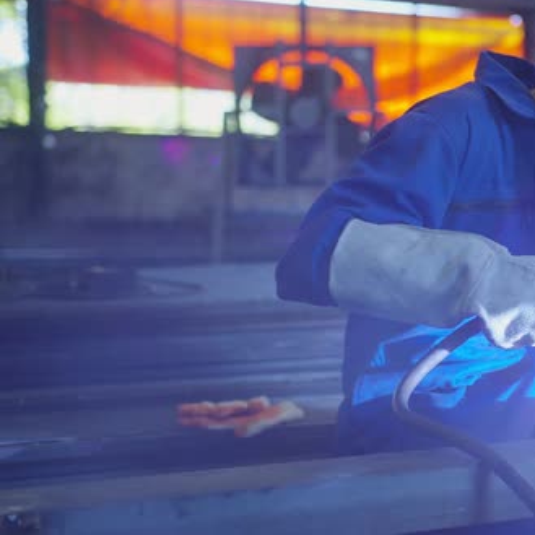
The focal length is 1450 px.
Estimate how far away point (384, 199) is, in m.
1.74
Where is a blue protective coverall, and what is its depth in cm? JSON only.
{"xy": [465, 195], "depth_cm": 189.1}
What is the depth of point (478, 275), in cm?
163.5
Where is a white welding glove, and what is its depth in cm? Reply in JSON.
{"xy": [461, 285], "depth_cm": 164.3}
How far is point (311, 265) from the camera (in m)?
1.66
